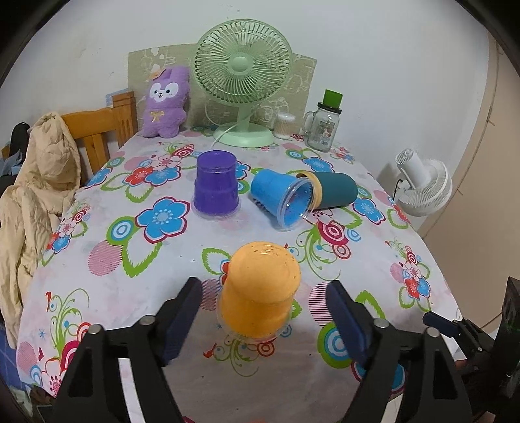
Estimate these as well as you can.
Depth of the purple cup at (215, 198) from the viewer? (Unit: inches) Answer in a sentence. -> Looking through the camera, the purple cup at (215, 198) is about 10.3 in away.
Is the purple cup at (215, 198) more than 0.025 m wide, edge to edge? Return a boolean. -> True
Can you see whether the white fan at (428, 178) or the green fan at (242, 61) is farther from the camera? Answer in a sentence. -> In terms of distance to the camera, between the white fan at (428, 178) and the green fan at (242, 61) the larger belongs to the white fan.
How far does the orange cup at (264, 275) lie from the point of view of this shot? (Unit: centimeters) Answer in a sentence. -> The orange cup at (264, 275) has a depth from the camera of 13.7 cm.
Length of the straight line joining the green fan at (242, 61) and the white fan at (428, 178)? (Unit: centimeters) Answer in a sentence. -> The direct distance between the green fan at (242, 61) and the white fan at (428, 178) works out to 77.8 cm.
